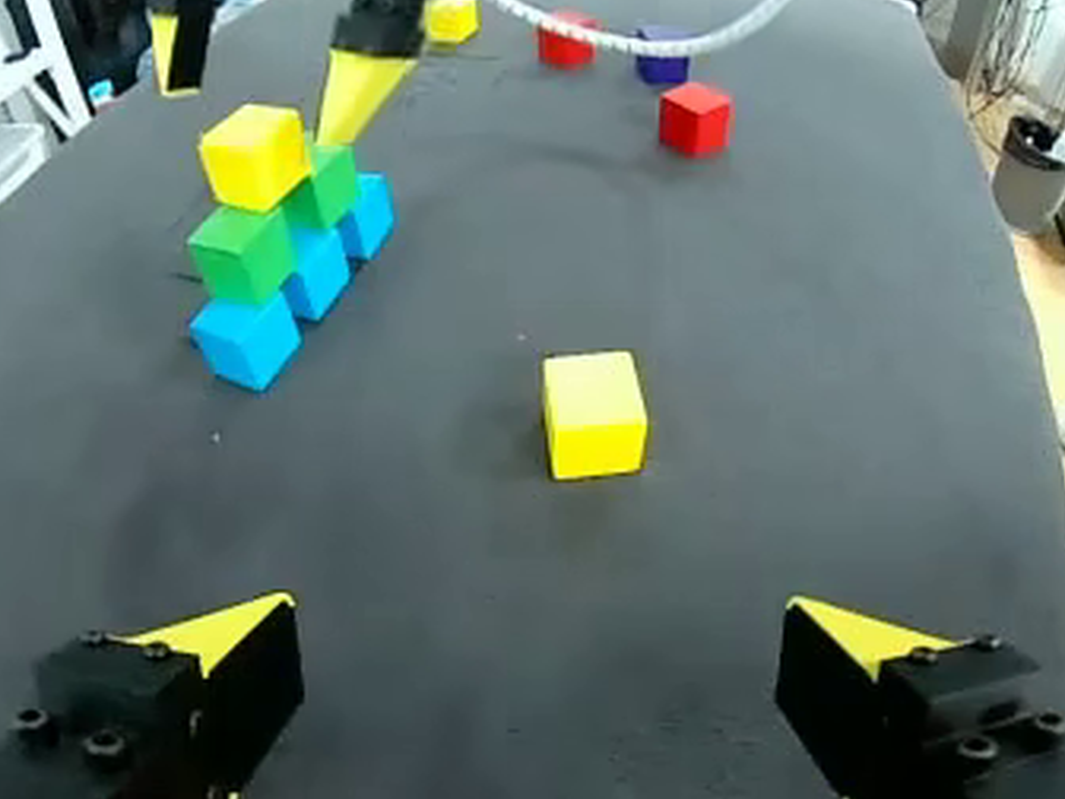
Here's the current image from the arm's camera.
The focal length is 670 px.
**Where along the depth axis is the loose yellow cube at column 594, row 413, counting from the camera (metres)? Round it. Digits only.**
0.21

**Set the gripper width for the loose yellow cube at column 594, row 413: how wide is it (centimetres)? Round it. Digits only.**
3

